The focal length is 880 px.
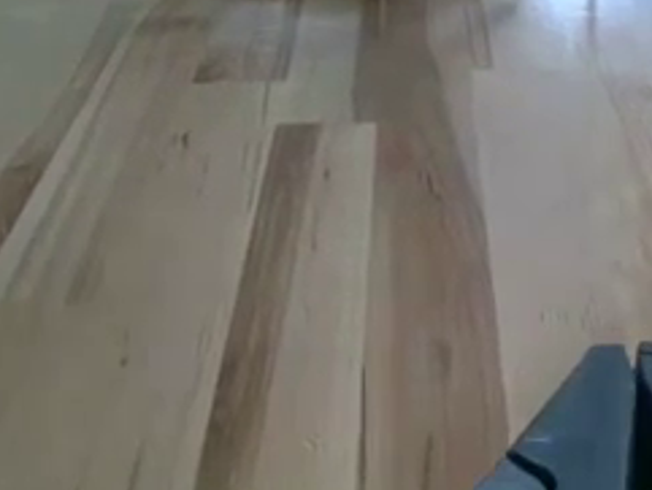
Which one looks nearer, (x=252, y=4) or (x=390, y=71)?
(x=390, y=71)

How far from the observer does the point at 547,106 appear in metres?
0.398

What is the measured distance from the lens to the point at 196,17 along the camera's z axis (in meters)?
0.501

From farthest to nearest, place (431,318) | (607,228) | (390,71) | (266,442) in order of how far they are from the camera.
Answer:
(390,71)
(607,228)
(431,318)
(266,442)

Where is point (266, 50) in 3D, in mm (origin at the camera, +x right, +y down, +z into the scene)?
(-28, -99, 467)

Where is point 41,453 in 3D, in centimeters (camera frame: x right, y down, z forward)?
(-7.7, 5.9, 27.7)

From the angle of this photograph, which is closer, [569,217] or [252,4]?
[569,217]

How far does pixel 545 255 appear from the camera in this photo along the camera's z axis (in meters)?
0.317

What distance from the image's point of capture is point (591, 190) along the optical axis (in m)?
0.345

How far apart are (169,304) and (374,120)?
13.3 cm

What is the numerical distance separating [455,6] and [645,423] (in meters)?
0.438

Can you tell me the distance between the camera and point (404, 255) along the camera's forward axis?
326 millimetres

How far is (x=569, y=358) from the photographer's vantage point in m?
0.276

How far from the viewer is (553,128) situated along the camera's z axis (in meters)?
0.385

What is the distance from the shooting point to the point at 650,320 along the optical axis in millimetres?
285

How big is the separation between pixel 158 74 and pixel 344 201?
0.475 feet

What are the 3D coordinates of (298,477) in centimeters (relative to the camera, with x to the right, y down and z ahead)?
(-0.6, 6.5, 25.6)

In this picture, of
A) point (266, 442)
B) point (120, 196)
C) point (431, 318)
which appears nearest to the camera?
point (266, 442)

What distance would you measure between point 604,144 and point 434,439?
173 millimetres

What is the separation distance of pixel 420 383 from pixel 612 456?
208 mm

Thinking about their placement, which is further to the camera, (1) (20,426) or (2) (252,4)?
(2) (252,4)

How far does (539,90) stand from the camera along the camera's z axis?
412mm

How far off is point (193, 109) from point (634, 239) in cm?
21.1
